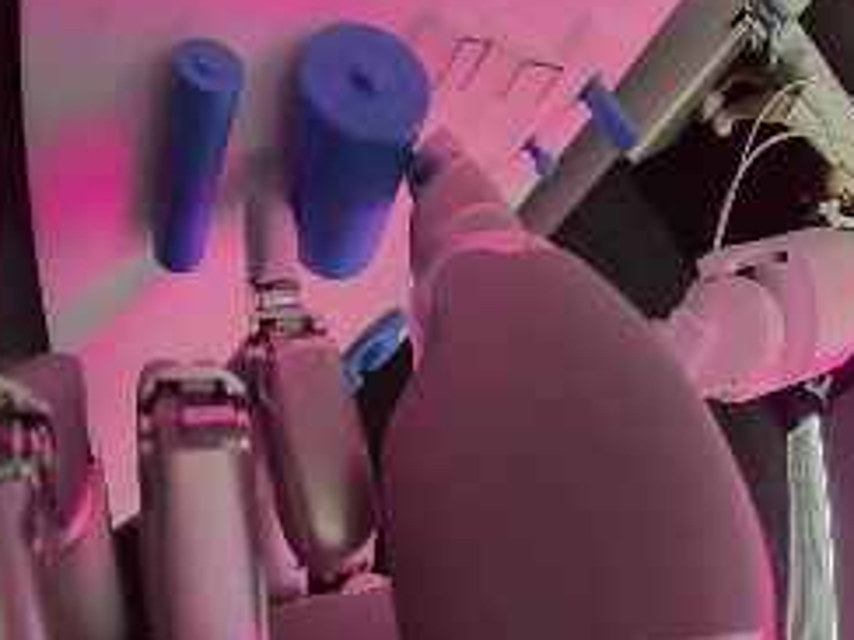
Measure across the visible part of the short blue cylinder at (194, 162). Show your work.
Physical size ≈ 4.7 cm
Edge pixels: (179, 271), (211, 43)
Apparent size = √((211 − 179)² + (271 − 43)²) = 230 px
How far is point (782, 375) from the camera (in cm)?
32.8
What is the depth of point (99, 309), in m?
0.12
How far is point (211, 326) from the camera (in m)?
0.18
